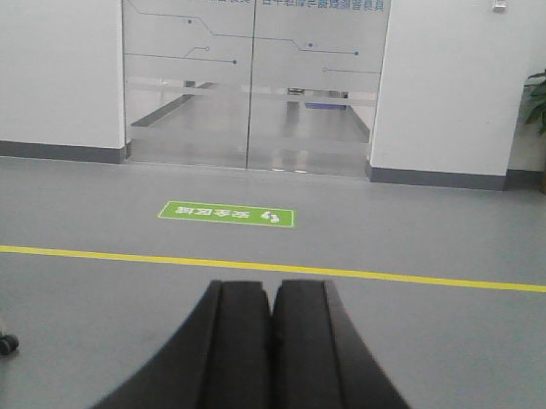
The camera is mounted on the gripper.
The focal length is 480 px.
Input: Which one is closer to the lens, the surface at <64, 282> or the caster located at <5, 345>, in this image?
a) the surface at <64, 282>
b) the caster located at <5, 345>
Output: b)
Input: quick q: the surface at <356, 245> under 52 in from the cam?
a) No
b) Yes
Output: a)
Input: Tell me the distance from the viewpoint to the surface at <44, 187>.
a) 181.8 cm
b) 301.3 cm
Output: b)
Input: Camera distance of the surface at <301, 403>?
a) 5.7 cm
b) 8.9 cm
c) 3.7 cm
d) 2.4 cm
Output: b)
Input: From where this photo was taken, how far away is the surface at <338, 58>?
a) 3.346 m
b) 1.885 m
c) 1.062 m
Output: a)
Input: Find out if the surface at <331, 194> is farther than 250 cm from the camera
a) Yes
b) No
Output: a)
